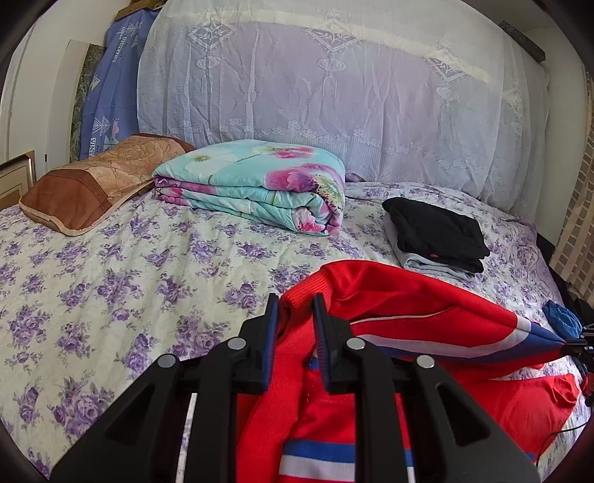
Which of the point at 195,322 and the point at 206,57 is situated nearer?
the point at 195,322

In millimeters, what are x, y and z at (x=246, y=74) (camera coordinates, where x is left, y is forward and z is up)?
(168, 623, 590)

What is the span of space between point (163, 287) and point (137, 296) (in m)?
0.035

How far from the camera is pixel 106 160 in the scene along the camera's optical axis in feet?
1.312

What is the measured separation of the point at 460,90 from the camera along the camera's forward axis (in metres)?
0.542

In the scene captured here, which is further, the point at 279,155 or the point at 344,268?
the point at 279,155

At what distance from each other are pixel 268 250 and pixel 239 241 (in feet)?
0.164

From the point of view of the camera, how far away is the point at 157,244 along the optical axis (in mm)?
309

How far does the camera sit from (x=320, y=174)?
1.570ft

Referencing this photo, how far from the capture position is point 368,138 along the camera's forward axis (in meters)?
0.712

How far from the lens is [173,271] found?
0.266m

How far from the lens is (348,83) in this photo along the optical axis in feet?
2.052

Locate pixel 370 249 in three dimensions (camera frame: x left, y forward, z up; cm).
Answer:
(-15.3, 44.6, -1.1)

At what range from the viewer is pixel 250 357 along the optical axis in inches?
2.83

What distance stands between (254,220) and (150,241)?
8.44 inches

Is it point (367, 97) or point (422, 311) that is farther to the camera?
point (367, 97)

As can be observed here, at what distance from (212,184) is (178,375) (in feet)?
1.454

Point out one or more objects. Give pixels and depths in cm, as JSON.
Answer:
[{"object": "bed", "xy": [149, 260], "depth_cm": 27.3}]
